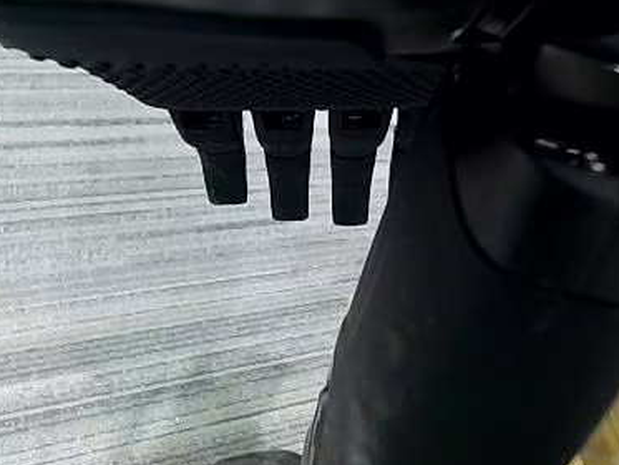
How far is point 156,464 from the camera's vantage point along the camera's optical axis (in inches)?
20.92

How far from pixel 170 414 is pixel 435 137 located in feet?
1.811

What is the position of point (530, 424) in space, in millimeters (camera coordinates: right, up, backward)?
(27, -23, -62)

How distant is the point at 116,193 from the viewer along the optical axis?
0.616m

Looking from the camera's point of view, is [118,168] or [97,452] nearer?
[97,452]

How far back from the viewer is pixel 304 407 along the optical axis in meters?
0.580

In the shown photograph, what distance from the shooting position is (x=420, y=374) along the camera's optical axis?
0.064m

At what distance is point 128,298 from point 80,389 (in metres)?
0.100

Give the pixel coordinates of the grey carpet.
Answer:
[29,283]

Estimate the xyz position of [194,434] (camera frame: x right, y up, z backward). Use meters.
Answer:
(-0.118, -0.209, -0.548)

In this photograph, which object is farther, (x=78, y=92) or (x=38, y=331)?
(x=78, y=92)

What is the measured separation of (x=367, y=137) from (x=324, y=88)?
0.055m

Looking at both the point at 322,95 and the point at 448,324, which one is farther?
the point at 322,95

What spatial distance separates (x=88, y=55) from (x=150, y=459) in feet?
1.790

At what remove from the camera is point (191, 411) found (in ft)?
1.816

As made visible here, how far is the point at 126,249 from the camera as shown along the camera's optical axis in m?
0.595

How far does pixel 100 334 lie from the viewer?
559 mm

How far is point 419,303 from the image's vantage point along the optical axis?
62mm
